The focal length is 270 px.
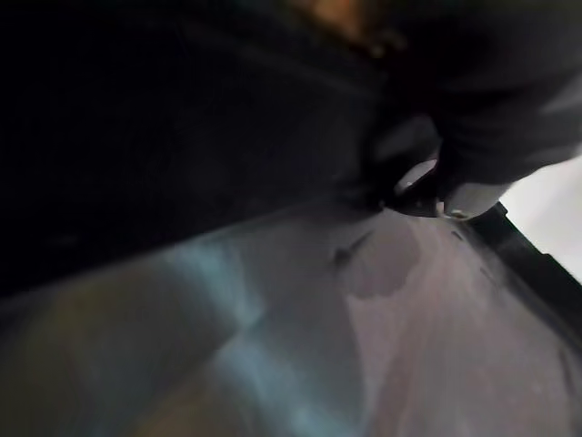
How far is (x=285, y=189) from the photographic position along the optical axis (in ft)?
0.218

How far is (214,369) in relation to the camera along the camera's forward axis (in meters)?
0.042

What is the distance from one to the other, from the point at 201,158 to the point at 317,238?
3.5 centimetres

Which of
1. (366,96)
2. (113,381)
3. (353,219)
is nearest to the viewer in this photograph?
(113,381)

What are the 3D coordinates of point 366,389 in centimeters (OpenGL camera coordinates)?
(1.4, -3.2, -5.4)

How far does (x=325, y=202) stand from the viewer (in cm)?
7.9

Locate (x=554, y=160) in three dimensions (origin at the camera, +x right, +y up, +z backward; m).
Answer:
(0.049, 0.013, -0.050)

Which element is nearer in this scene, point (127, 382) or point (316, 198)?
point (127, 382)

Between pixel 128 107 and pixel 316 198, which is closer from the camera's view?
pixel 128 107

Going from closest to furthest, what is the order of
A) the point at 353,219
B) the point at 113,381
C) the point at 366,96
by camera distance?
the point at 113,381, the point at 366,96, the point at 353,219

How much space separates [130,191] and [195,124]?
1.5 centimetres

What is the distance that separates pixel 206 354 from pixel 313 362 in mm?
20

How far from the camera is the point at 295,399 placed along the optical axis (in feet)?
0.149

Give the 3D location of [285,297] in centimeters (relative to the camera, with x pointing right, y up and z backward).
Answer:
(-0.2, -1.5, -5.6)

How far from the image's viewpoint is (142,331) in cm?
3.9

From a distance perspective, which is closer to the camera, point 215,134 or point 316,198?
point 215,134

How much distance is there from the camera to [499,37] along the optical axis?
3.5 cm

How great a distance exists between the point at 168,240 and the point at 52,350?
2.0cm

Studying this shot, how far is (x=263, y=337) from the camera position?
1.93 inches

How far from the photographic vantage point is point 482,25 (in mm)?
35

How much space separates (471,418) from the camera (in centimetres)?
6.5

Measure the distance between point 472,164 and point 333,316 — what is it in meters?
0.043
